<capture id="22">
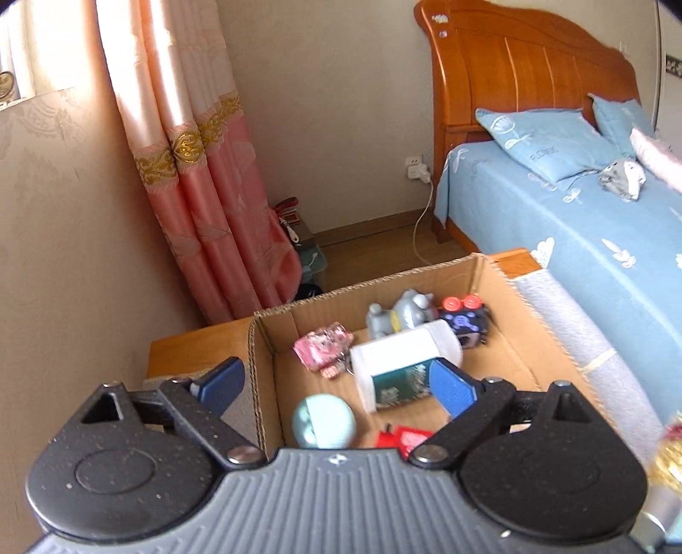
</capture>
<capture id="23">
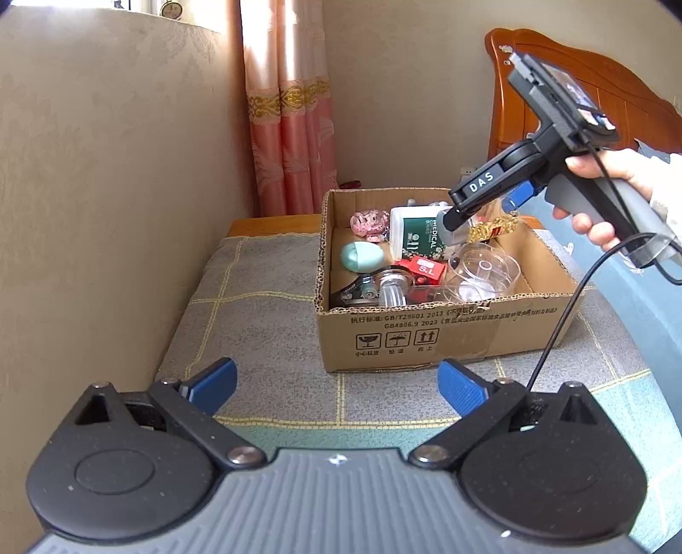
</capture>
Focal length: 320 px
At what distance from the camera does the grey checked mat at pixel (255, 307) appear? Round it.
35 centimetres
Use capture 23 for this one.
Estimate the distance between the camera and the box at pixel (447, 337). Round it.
25 centimetres
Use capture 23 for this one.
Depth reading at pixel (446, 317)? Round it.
24 centimetres
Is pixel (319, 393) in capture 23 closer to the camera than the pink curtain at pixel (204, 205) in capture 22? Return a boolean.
true
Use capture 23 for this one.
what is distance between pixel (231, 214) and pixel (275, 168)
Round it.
16 centimetres
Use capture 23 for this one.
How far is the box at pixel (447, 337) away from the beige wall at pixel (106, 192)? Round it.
32 centimetres
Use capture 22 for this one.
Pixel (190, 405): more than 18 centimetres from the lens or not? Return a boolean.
false
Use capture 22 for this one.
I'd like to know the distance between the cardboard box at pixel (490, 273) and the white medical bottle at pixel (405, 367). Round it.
16 centimetres
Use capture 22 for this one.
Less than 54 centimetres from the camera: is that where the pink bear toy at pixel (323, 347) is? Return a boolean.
true
